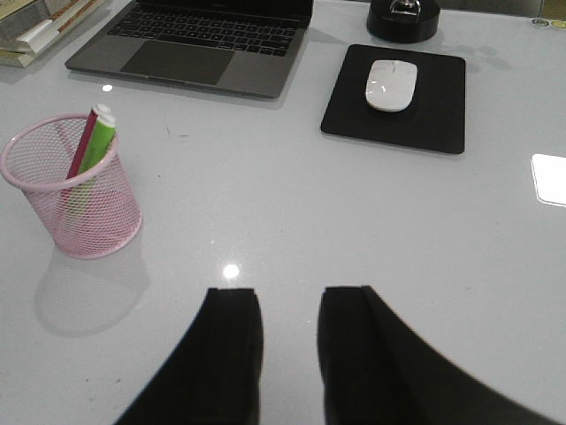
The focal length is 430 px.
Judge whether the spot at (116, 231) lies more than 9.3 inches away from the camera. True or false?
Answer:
True
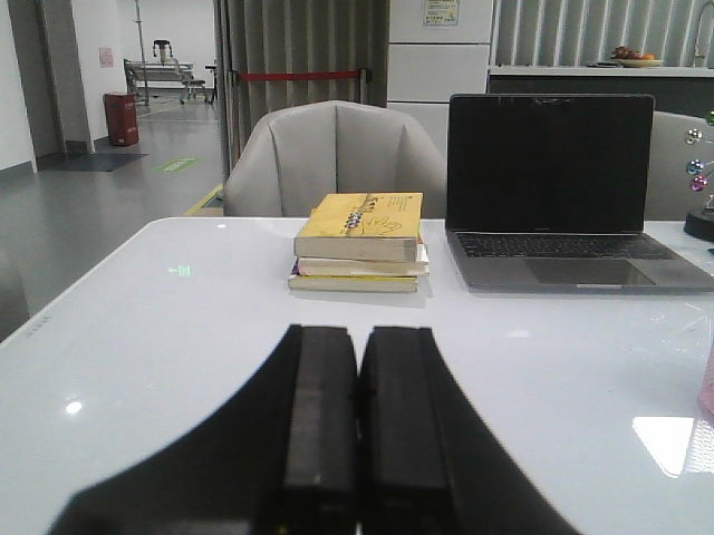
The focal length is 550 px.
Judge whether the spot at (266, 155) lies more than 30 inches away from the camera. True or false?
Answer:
True
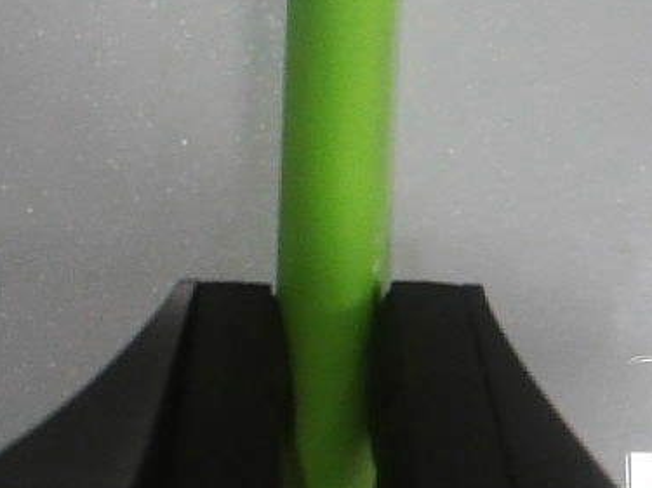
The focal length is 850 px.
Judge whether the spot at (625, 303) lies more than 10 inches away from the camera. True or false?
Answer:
False
